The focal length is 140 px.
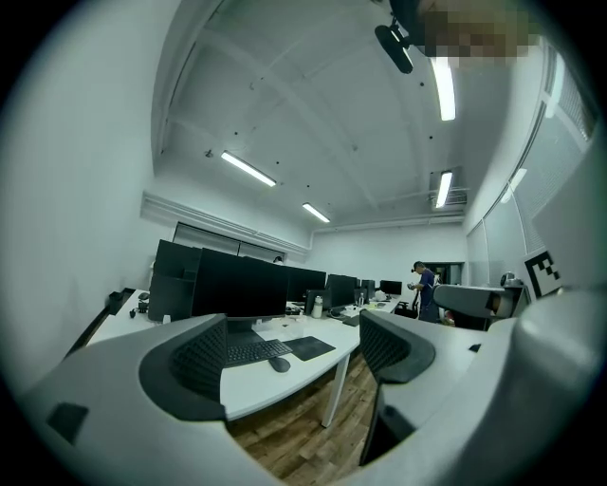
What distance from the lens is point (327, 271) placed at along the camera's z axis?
4.90m

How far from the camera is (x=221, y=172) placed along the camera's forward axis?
3.09m

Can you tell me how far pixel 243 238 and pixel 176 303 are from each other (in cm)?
335.1

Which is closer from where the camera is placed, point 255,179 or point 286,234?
point 255,179

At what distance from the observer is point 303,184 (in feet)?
11.82

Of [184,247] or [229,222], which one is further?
[229,222]

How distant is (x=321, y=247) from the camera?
5283mm

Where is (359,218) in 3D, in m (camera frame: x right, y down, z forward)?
(1.933, -0.816, 4.548)

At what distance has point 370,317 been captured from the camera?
73mm

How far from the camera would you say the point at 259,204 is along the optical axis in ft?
13.05

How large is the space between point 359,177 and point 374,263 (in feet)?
8.35

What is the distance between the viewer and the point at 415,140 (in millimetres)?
1904

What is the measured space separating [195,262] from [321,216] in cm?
360.0

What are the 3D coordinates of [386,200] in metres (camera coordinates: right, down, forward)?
(2.475, -1.246, 3.754)

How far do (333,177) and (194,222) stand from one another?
3441 mm

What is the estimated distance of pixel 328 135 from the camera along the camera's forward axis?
6.689 feet

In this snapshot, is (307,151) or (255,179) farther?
(255,179)

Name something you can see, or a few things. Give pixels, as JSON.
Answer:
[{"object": "white ceiling", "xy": [322, 105]}]
